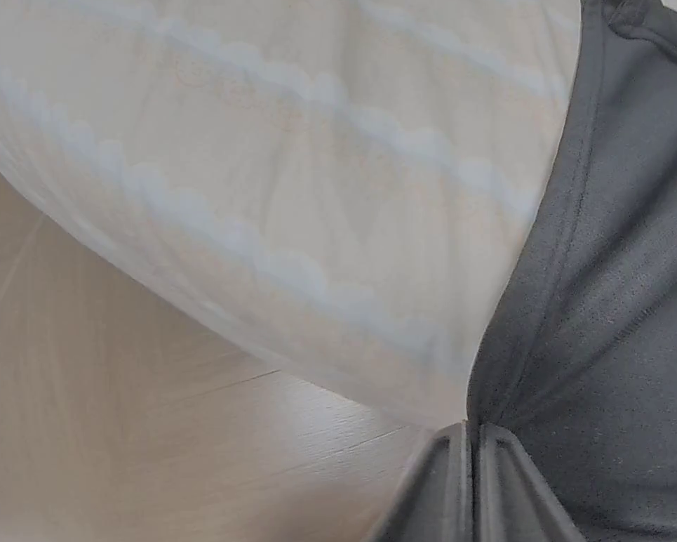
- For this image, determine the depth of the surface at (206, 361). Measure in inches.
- Close to 22.0 inches.
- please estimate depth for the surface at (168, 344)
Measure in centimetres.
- 57.1 centimetres from the camera.
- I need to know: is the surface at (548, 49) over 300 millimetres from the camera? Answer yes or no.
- no
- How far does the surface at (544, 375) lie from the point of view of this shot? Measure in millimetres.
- It's 124 millimetres away.
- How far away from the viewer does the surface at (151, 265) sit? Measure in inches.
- Around 7.6 inches.
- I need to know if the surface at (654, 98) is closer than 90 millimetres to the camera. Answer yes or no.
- no
